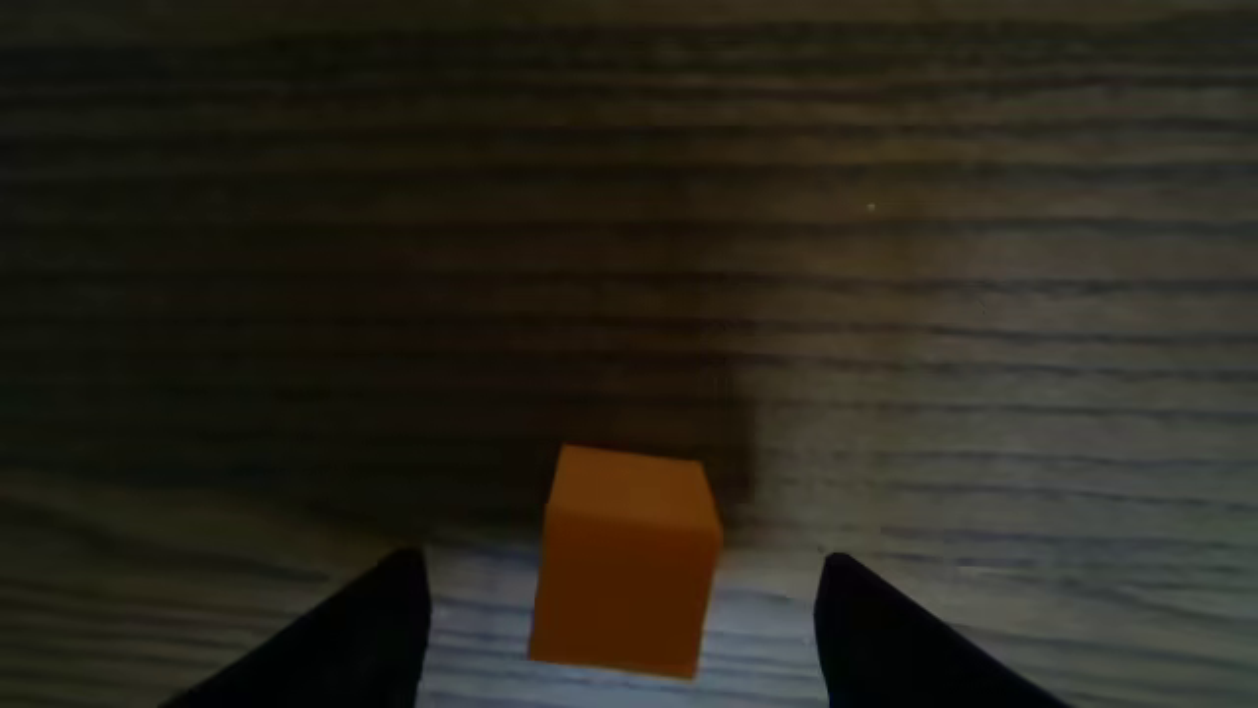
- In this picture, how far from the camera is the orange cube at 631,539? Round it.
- 9 cm
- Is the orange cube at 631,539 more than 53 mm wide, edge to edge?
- Nope
